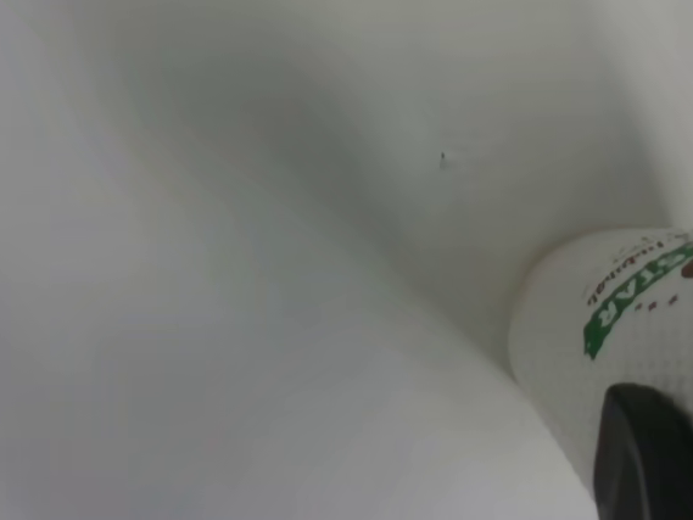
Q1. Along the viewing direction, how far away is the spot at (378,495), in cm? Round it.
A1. 23 centimeters

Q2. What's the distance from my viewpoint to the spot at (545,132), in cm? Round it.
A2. 21 centimeters

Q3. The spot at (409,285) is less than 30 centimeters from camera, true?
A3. Yes

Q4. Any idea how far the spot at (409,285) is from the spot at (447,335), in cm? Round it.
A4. 2 centimeters

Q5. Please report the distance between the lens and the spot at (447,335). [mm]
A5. 221 millimeters

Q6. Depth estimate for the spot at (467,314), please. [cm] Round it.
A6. 22 centimeters

